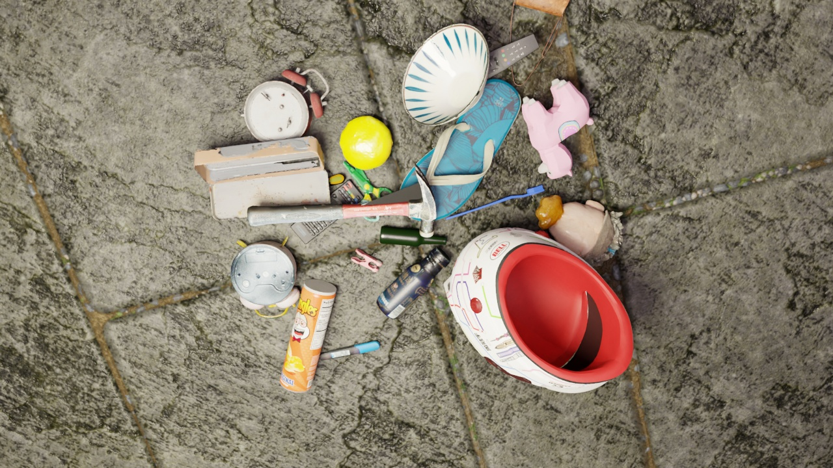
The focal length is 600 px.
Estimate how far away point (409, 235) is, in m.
1.088
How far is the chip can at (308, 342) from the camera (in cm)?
113.8
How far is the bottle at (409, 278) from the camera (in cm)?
111.4
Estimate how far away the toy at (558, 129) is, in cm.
104.0
